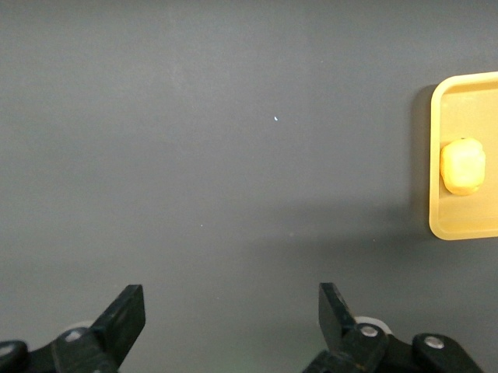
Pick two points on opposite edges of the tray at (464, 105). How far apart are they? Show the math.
True size ≈ 26.3 cm
Opposite edges: (463, 75), (463, 238)
Size in the image = 238 - 75 = 163 px
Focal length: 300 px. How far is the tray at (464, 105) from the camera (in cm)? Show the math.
Depth = focal length · true size / size in the image = 300 · 26.3 / 163 = 48.4 cm
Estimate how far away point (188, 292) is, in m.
0.557
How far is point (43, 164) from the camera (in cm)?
51.8
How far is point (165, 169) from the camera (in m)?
0.514
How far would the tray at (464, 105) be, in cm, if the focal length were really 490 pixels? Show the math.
Depth = focal length · true size / size in the image = 490 · 26.3 / 163 = 79.1 cm
